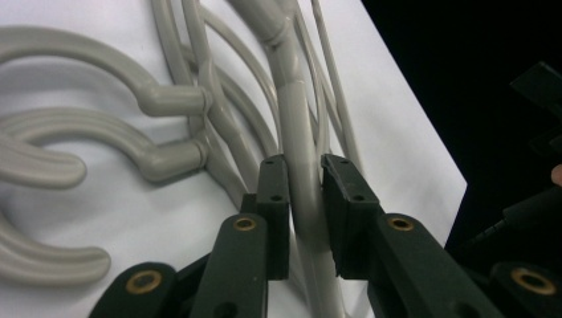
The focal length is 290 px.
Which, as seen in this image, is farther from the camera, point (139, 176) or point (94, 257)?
point (139, 176)

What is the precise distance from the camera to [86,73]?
11.8 centimetres

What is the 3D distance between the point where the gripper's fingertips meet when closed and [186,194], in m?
0.055

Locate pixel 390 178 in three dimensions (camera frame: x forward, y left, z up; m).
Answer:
(0.290, -0.110, -0.019)

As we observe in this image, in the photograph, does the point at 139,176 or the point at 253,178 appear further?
the point at 253,178

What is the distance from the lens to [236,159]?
15.5 centimetres

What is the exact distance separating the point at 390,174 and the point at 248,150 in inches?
7.40

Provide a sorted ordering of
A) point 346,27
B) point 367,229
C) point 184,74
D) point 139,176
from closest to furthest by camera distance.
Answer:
point 367,229 < point 139,176 < point 184,74 < point 346,27

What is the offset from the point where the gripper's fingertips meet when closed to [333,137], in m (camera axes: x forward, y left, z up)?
(0.127, -0.034, 0.026)

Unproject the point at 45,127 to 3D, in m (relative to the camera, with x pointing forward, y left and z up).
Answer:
(0.100, 0.083, 0.011)

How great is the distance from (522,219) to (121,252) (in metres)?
0.334

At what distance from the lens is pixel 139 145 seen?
0.118m

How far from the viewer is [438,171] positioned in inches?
16.00

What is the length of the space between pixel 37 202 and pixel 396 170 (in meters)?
0.298

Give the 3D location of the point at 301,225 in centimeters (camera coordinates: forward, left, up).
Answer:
(9.4, -0.7, -2.2)

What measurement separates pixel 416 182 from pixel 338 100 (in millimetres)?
148

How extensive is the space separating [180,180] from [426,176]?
1.080ft

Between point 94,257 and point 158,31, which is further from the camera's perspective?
point 158,31

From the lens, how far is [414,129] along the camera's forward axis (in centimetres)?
40.6

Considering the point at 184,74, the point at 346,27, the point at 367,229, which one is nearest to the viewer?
the point at 367,229

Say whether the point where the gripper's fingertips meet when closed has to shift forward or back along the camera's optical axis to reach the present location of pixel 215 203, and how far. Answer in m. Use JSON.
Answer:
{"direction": "forward", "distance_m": 0.024}

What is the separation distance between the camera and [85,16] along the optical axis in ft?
0.418

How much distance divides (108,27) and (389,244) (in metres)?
0.150

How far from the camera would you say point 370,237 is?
0.072 metres

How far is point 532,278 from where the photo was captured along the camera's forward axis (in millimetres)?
55

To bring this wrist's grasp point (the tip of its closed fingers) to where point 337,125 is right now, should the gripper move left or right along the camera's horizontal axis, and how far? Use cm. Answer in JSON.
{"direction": "right", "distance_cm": 4.0}

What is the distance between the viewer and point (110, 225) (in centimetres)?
10.3
